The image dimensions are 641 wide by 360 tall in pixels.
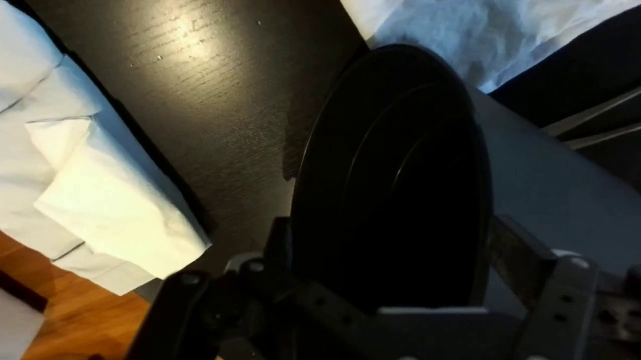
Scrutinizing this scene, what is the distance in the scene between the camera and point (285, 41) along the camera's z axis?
1.096ft

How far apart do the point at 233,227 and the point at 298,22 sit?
26.0 centimetres

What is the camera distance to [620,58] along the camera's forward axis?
360 mm

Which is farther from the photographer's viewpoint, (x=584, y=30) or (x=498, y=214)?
(x=584, y=30)

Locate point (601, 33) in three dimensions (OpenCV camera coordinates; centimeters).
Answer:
(26.1, -14.0, 34.5)

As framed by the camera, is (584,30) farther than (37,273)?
No

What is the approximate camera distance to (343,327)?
0.268ft

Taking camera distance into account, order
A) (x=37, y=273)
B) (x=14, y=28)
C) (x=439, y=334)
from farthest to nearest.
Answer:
(x=37, y=273)
(x=14, y=28)
(x=439, y=334)

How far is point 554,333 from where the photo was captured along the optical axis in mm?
77

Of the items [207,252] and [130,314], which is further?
[130,314]

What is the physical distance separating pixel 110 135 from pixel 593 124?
505 mm

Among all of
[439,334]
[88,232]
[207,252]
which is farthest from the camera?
[207,252]

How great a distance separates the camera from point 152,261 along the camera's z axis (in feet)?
1.419

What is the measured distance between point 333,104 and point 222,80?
0.365 feet

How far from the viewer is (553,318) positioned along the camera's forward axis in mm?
84

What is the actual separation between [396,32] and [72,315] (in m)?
1.884

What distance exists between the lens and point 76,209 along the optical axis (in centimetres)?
38.0

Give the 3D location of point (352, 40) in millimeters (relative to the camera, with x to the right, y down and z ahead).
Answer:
(27, -130, 335)

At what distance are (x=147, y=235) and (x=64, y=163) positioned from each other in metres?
0.108

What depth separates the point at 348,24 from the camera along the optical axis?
0.327 meters

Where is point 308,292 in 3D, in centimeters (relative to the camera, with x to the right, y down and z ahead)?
(-0.4, 2.8, 9.4)

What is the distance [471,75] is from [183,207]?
1.076ft

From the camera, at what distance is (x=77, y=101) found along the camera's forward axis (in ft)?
1.110
